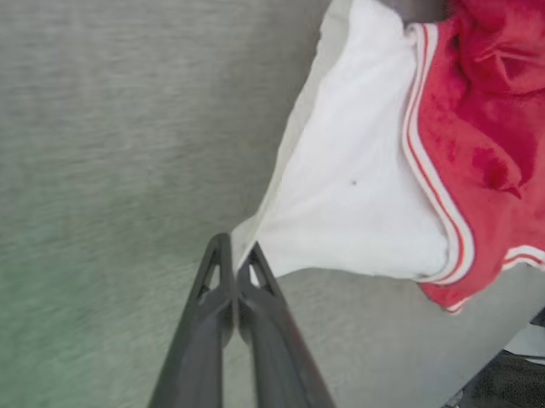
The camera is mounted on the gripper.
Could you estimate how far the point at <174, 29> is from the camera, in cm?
12.1 cm.

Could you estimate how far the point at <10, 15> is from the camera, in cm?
9.5 cm.

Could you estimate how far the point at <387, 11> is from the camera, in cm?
16.9 cm.

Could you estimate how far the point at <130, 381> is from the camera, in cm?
12.3 cm.

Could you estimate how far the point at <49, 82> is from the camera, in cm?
10.2 cm.

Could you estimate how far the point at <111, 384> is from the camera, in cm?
12.0 cm.

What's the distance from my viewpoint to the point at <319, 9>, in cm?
15.5 cm.

